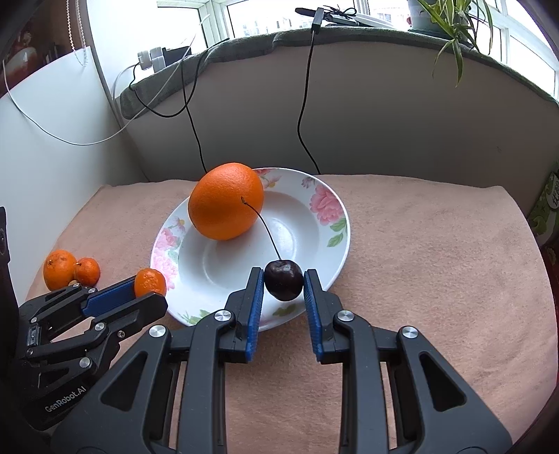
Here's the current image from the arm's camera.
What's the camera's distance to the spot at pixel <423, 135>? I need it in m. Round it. 0.30 m
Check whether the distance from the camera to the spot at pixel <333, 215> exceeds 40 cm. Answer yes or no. No
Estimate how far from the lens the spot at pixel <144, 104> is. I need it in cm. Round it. 37 cm
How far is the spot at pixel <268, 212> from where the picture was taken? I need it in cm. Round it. 22 cm
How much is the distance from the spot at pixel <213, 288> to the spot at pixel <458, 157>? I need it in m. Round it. 0.46 m
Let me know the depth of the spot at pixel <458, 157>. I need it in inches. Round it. 12 in
